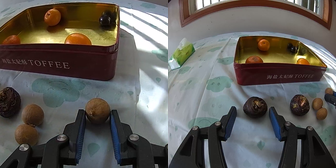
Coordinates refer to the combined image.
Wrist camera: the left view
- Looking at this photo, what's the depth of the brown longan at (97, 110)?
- 0.11 m
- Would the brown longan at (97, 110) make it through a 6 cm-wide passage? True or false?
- true
